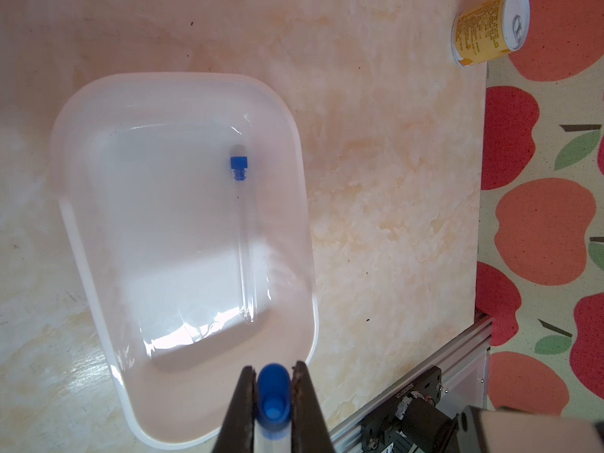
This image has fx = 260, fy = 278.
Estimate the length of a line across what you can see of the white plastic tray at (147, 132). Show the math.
Actual span ≈ 16.2 cm
Edges: (80, 276), (308, 227)
Span in pixels = √((308 - 80)² + (276 - 227)²) = 233 px
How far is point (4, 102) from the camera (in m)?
0.173
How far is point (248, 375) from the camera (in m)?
0.087
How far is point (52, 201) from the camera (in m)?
0.191
